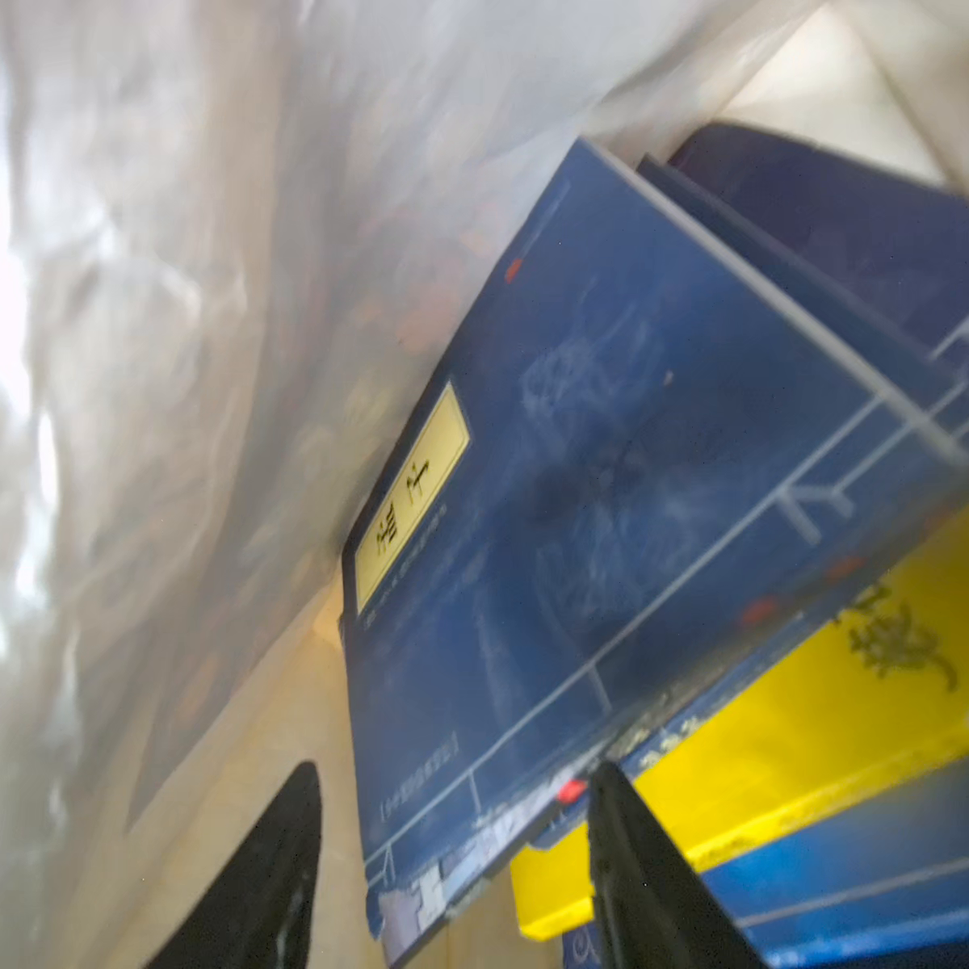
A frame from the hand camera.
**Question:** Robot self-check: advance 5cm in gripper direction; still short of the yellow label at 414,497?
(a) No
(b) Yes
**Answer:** b

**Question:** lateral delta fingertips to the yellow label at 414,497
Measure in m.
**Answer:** Left by 0.015m.

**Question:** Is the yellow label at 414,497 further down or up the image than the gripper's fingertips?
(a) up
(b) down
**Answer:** a

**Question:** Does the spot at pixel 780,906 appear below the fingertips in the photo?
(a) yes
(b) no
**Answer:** a

